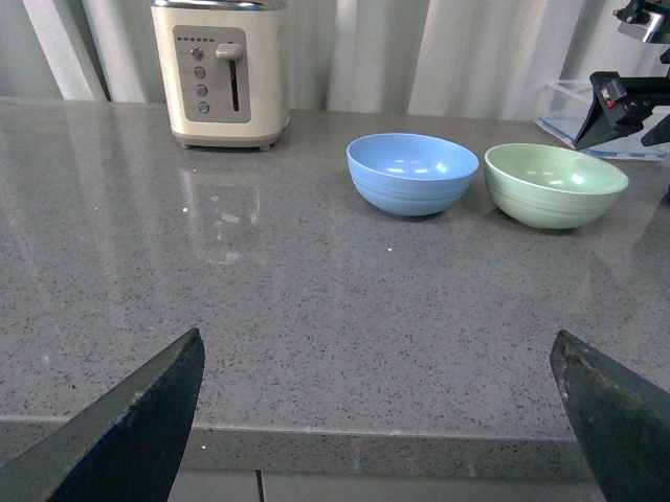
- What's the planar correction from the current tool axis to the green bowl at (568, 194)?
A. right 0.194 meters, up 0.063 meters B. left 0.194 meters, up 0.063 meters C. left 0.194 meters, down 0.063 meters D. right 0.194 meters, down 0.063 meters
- D.
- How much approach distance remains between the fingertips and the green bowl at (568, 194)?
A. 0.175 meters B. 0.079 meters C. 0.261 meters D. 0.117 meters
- C.
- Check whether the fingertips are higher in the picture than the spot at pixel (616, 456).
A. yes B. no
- A.
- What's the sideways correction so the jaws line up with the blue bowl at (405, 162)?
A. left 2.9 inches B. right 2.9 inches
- B.
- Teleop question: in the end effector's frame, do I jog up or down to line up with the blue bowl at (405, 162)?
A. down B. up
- A.
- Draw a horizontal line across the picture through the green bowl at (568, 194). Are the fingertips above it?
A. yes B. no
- B.
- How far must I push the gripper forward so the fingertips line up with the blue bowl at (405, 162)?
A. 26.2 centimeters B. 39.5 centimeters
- B.
